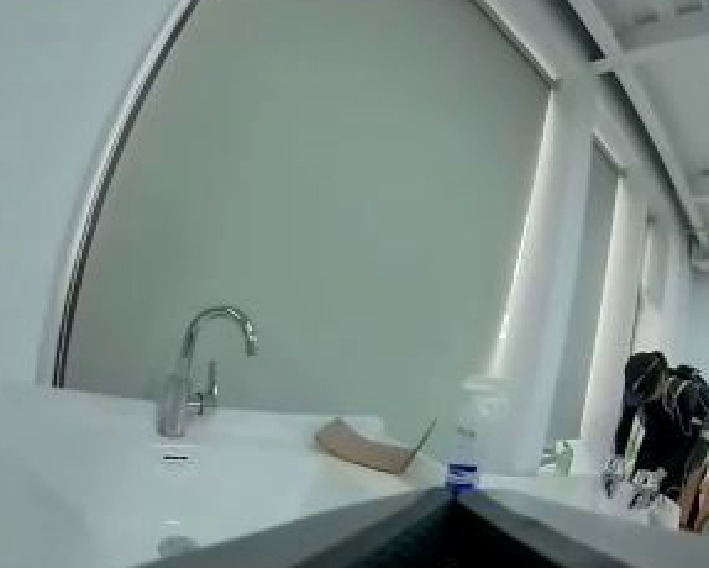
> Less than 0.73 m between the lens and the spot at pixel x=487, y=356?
No.
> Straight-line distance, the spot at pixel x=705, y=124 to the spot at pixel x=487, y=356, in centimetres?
251.4 cm.
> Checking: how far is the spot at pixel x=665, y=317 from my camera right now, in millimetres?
2647 mm.
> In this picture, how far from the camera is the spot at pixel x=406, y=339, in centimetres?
130.8 cm.
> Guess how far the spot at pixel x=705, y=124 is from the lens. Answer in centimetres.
187.0 cm.
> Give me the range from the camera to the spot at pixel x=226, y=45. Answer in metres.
0.934 m.
